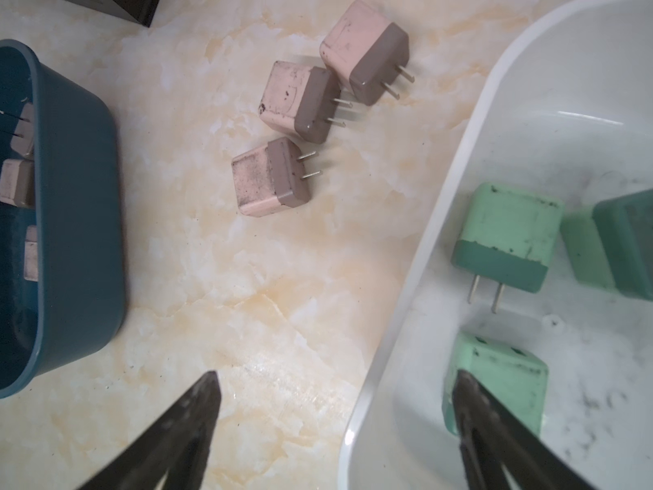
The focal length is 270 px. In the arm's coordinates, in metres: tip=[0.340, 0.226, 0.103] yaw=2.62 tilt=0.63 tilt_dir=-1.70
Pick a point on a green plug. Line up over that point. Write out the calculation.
Green plug: at (500, 382)
Going straight down, the gripper lands at: (377, 338)
Gap right in the picture ≈ 0.066 m
Gap up in the picture ≈ -0.010 m
Picture right, in the arm's axes = (cos(yaw), sin(yaw)) = (cos(2.62), sin(2.62)) = (-0.867, 0.498)
Picture up, in the arm's axes = (-sin(yaw), cos(yaw)) = (-0.498, -0.867)
Move = gap right · picture right + gap up · picture up = 0.066 · (-0.867, 0.498) + (-0.010) · (-0.498, -0.867) = (-0.052, 0.042) m
Target = tip + move = (0.340, 0.226) + (-0.052, 0.042) = (0.288, 0.268) m
Length of the move = √((-0.052)² + 0.042²) = 0.067 m
Already lined up (within 0.02 m)? 0.067 ≥ 0.02, so no
